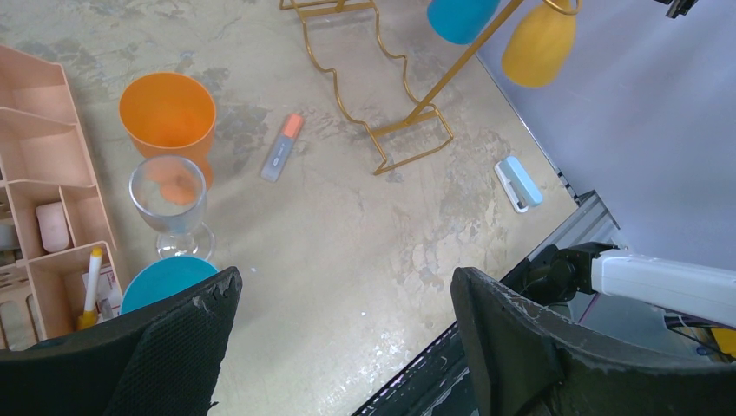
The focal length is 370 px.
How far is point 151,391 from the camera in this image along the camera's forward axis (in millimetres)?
89

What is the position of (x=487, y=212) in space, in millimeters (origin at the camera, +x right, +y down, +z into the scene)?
(208, 2, 681)

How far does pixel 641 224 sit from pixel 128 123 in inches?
34.93

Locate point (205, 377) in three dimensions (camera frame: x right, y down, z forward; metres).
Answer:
(-0.053, 0.053, 0.117)

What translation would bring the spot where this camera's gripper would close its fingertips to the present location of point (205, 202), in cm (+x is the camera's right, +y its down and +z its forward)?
(-13.5, -3.3, 16.8)

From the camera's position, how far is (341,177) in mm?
589

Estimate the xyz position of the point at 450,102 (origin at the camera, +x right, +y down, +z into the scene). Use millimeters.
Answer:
(151, -213, 730)

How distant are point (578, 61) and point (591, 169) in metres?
0.223

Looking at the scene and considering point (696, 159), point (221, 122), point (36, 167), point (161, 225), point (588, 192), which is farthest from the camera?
point (588, 192)

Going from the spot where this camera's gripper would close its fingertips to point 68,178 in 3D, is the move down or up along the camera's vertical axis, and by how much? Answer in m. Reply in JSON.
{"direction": "up", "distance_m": 0.063}

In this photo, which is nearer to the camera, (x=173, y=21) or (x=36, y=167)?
(x=36, y=167)

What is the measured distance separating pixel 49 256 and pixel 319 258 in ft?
0.977

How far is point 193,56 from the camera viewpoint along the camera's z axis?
55.6 cm

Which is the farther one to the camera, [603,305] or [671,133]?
[603,305]

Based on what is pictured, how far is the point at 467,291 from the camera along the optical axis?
133 millimetres

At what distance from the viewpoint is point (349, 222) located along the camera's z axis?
1.875 ft

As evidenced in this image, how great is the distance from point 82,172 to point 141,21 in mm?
261

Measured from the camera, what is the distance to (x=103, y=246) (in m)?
0.373

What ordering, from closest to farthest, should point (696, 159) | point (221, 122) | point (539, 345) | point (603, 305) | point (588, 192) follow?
point (539, 345) < point (221, 122) < point (696, 159) < point (603, 305) < point (588, 192)

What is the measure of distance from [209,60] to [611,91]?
2.291ft

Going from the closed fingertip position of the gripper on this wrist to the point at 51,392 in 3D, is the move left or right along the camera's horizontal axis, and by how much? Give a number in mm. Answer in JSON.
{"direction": "left", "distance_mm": 46}

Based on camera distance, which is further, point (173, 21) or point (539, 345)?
point (173, 21)

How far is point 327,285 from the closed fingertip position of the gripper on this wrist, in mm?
393

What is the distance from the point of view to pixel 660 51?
598mm

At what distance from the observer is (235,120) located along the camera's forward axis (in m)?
0.551

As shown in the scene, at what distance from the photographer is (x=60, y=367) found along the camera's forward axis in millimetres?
63

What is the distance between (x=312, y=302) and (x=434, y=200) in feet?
0.888
